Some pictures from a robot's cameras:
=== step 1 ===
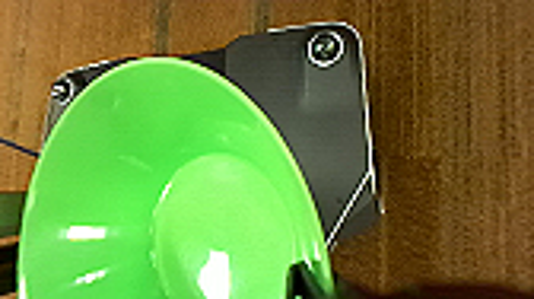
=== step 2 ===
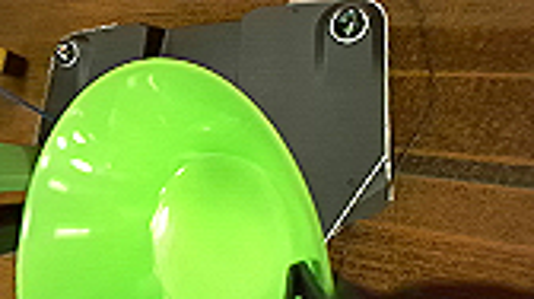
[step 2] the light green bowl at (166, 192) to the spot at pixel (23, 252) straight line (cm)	8.5
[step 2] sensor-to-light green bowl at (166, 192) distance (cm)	17.9
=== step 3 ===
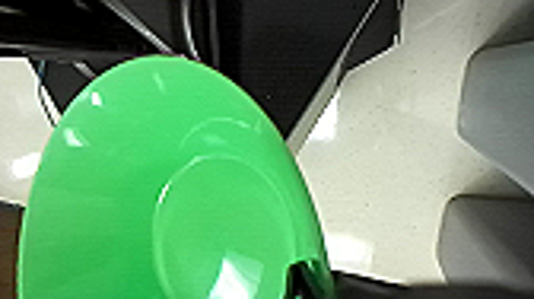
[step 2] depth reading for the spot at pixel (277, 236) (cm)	15.0
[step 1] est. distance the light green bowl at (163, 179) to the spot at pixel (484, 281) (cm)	68.4
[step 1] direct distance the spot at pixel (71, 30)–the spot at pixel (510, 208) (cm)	136.8
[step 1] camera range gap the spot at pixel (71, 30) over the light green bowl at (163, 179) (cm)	80.2
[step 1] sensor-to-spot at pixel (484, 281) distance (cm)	57.8
